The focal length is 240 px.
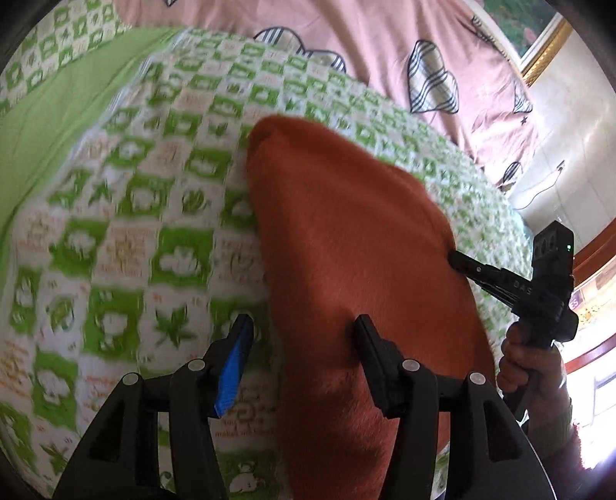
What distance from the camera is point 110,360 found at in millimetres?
90

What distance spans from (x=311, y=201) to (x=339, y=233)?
0.095 ft

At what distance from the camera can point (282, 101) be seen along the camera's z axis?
10.47 inches

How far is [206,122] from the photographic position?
20.2 cm

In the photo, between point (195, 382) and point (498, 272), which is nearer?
point (195, 382)

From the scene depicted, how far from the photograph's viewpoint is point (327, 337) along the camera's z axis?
0.112 m

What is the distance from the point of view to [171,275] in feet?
0.436

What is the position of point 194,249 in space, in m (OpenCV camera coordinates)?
(-0.073, -0.007, 0.148)

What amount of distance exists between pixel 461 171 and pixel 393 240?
45.1 centimetres

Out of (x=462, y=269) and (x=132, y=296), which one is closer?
(x=132, y=296)

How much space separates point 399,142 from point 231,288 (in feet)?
1.268

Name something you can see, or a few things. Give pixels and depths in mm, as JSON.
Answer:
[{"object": "green-and-white checked bedspread", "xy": [115, 239], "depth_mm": 122}]

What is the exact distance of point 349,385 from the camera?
0.340 ft

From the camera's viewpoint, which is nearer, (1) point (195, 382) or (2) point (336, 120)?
(1) point (195, 382)

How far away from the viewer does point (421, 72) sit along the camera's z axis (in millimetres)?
360

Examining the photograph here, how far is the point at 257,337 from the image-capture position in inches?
5.50

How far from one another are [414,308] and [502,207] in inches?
28.04

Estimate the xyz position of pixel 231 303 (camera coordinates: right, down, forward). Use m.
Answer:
(-0.045, 0.028, 0.143)
